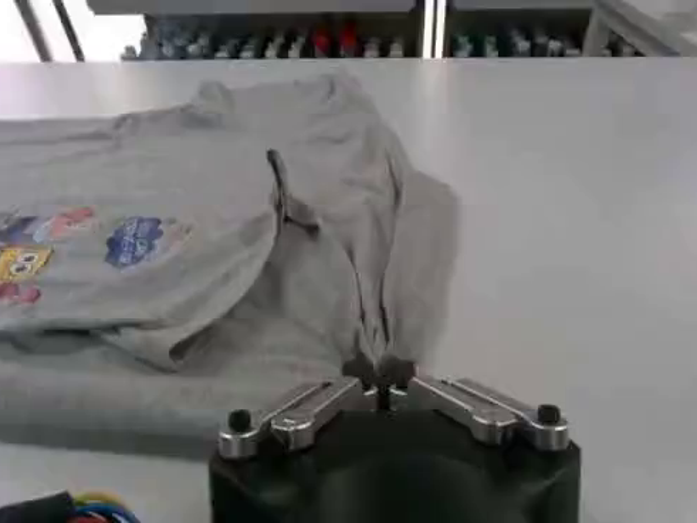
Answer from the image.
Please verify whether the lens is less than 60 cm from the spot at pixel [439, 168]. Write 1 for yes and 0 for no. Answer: 1
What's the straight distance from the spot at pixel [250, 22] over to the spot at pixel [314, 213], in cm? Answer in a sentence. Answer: The estimated distance from the spot at pixel [314, 213] to the spot at pixel [250, 22] is 141 cm.
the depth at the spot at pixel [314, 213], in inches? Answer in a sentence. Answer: Along the camera's viewing axis, the spot at pixel [314, 213] is 12 in out.
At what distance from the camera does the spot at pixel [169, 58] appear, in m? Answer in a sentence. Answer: Along the camera's viewing axis, the spot at pixel [169, 58] is 1.37 m out.
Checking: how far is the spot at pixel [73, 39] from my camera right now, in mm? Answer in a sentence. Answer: The distance between the lens and the spot at pixel [73, 39] is 1290 mm.
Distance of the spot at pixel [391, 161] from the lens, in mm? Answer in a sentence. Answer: The spot at pixel [391, 161] is at a depth of 392 mm.
